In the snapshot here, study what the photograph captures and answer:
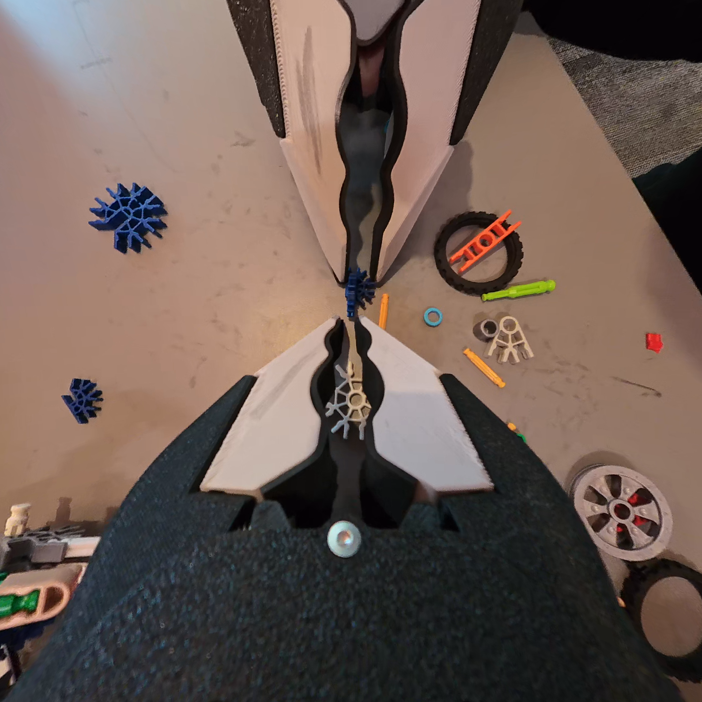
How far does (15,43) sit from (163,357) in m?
0.220

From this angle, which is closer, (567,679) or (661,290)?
(567,679)

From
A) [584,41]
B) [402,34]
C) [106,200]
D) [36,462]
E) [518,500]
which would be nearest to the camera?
[518,500]

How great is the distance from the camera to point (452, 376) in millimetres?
96

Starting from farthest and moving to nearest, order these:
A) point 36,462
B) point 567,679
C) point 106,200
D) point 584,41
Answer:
point 584,41, point 106,200, point 36,462, point 567,679

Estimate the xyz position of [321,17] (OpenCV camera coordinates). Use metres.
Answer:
(-0.009, -0.104, 0.092)

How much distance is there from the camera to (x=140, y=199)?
16.0 centimetres

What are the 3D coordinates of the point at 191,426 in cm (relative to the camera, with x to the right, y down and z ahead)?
(-4.2, 2.0, 7.8)

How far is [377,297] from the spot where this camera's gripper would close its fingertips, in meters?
0.020

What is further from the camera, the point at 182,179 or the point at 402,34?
the point at 182,179

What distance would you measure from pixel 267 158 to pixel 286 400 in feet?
0.501

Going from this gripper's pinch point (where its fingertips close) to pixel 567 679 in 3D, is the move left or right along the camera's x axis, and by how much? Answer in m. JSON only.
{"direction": "right", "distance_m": 0.028}

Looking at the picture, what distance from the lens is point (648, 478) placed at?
14.3 centimetres

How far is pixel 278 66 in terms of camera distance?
9.8cm

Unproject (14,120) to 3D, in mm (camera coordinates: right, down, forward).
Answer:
(-195, -133, 171)

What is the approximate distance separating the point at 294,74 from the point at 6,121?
7.83 inches

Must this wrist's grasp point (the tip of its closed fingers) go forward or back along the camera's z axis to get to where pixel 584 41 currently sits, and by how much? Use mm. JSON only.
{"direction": "forward", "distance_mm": 52}

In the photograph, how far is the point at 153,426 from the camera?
14.6cm

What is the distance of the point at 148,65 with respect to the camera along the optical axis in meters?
0.177

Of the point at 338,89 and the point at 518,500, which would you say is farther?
the point at 338,89

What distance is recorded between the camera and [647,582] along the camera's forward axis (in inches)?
5.13

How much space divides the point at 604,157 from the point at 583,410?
0.146m

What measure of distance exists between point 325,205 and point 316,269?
0.041 metres

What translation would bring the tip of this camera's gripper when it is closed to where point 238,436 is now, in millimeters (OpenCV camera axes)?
(-29, 37, -77)

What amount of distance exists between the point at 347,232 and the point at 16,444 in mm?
189

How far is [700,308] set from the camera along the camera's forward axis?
0.156 m

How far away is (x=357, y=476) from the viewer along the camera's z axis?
143 mm
